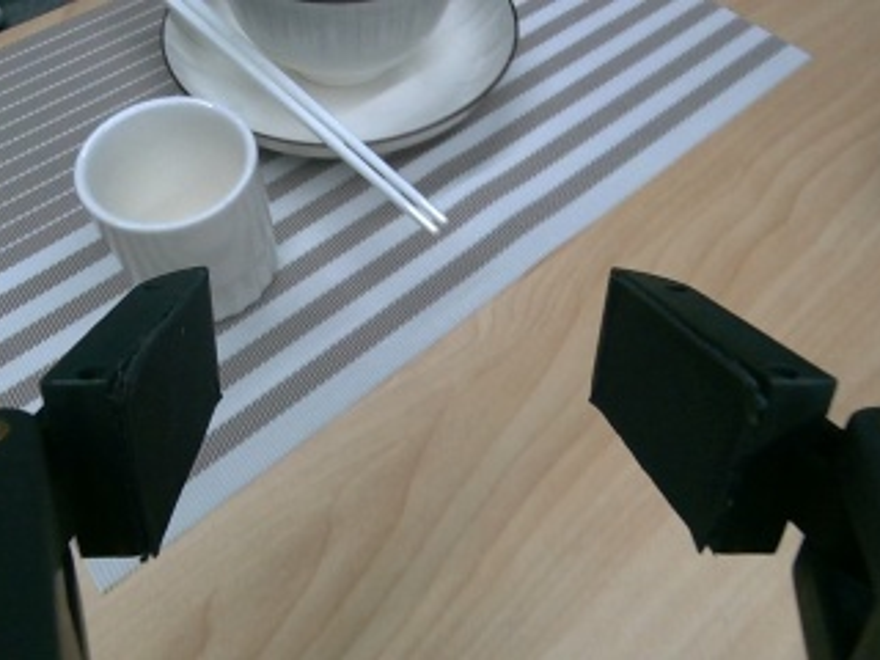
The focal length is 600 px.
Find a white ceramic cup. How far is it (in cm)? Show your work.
Pixel: (171, 188)
Edges: (131, 108), (249, 304)
Size in pixels = sqrt((249 - 131)^2 + (304 - 108)^2) = 229 px
Physical size ≈ 8.5 cm
Distance = focal length * physical size / size in pixels = 600 * 8.5 / 229 = 22.3 cm
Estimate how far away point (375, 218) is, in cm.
28.3
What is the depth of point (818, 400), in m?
0.072
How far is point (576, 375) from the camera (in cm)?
24.5
